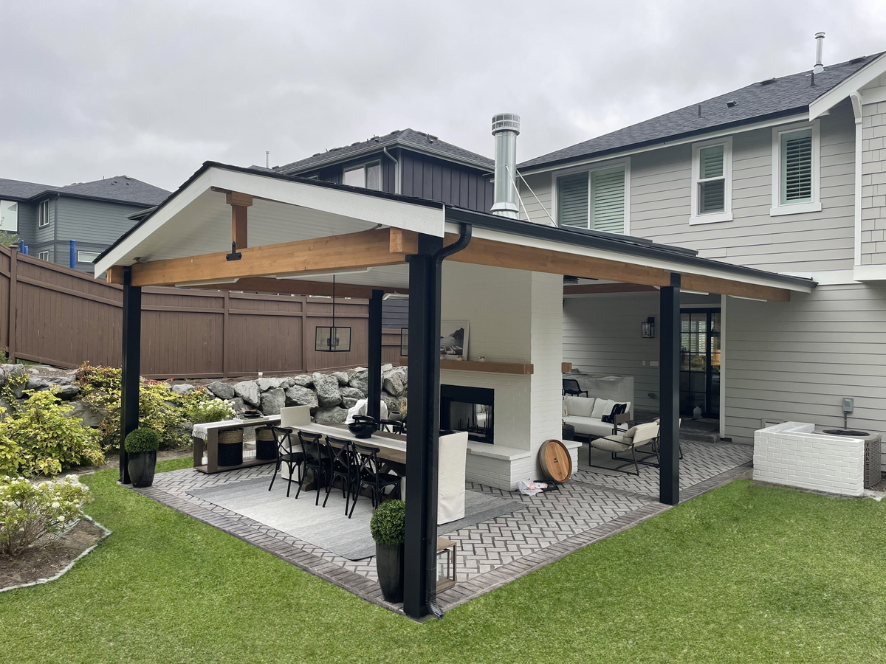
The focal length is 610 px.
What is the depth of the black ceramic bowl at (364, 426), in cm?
744.9
